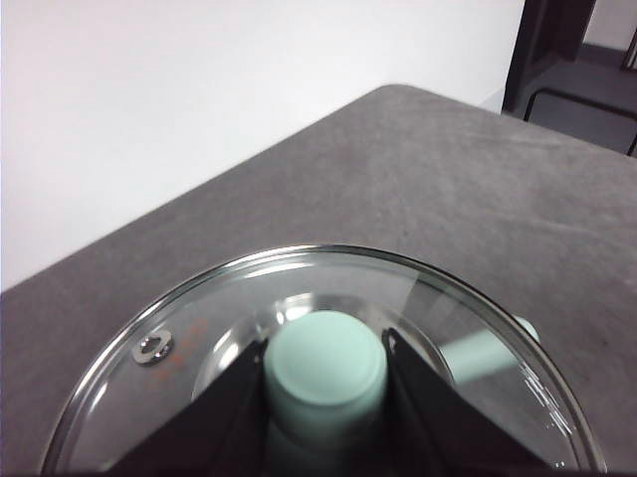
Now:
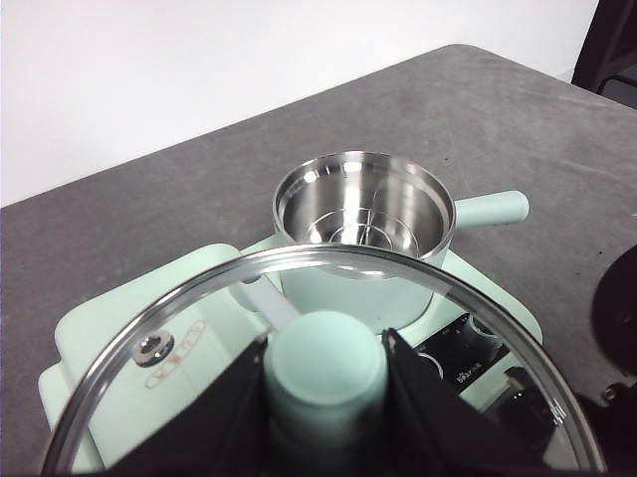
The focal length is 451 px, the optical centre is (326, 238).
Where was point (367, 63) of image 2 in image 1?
[296, 119]
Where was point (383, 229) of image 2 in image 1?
hidden
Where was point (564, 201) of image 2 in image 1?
[549, 275]
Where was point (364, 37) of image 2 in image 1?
[289, 92]
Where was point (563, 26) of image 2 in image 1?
[492, 48]
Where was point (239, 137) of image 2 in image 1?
[151, 235]
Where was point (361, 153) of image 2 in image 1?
[310, 296]
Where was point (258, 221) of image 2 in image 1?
hidden
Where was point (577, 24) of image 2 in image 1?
[505, 44]
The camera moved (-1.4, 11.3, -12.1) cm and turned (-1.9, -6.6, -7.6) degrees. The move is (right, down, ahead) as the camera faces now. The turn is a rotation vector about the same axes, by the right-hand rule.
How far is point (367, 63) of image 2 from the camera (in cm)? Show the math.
Match in image 1: (296, 119)
Lens distortion: small
With the camera's turn undone = (296, 119) rotated by (1.9, 6.6, 7.6) degrees = (365, 103)
Disparity in y = 103 - 63 = 40 px
Pixels from centre = 103 - 238 = -135 px
Depth = (focal length * move down - pixels from centre * move ahead) / disparity = (451 * 11.3 - (-135) * (-12.1)) / 40 = (5096.3 - 1633.5) / 40 = 3462.8 / 40 = 86.6 cm
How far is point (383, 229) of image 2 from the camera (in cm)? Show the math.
Match in image 1: hidden, so can't triangulate
Depth: about 45.7 cm
